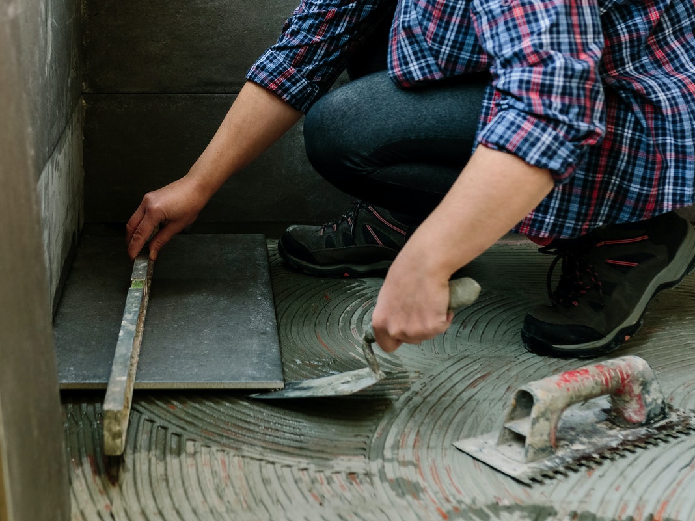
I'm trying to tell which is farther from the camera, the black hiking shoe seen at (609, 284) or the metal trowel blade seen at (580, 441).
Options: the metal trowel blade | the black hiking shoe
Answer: the black hiking shoe
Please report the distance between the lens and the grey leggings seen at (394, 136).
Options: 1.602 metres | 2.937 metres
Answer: 1.602 metres
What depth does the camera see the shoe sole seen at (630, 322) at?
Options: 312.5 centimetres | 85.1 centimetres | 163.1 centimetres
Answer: 163.1 centimetres
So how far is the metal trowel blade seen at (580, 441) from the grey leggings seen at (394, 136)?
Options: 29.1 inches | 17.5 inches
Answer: 17.5 inches
